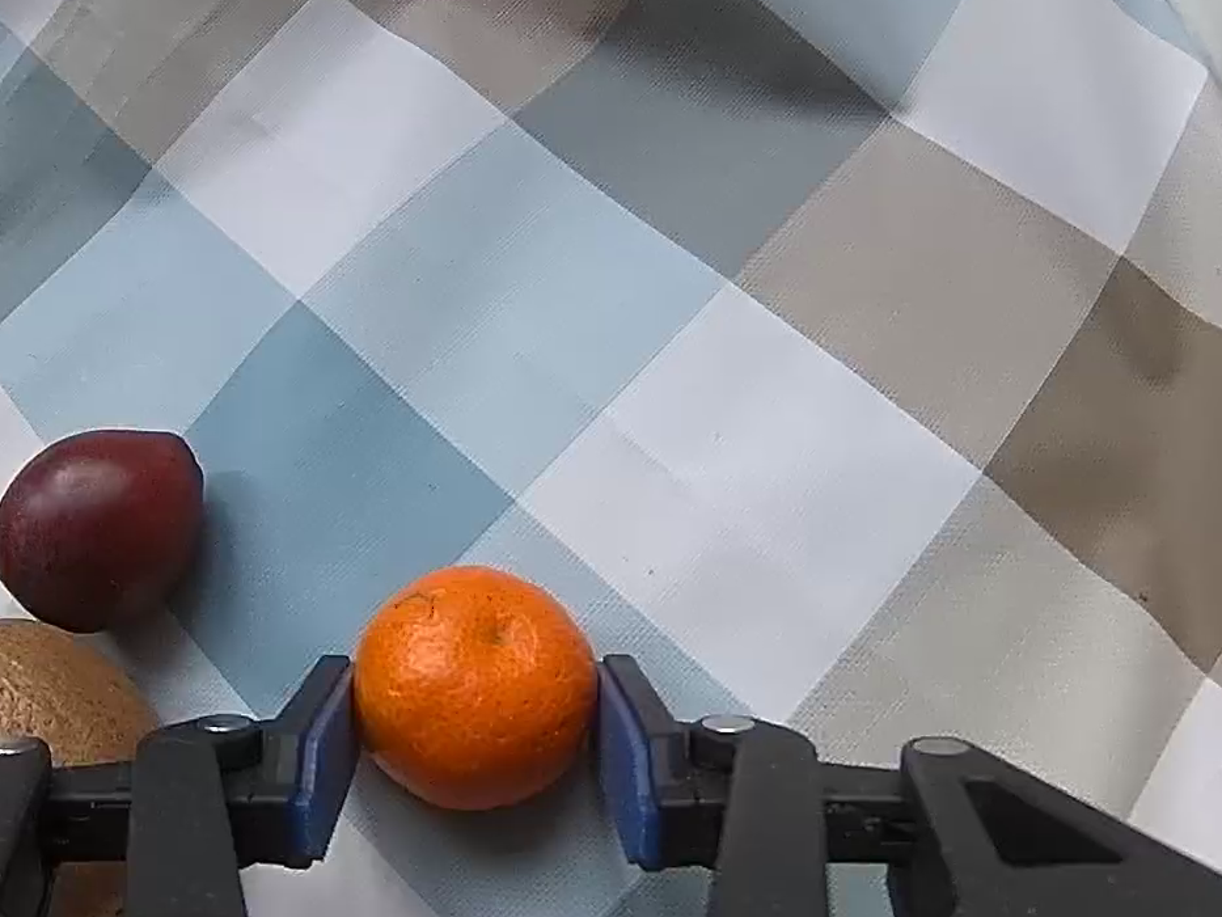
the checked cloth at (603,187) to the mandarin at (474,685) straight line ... 114 millimeters
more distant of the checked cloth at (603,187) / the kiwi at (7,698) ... The checked cloth
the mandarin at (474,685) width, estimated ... 32 millimeters
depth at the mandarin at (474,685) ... 118 millimeters
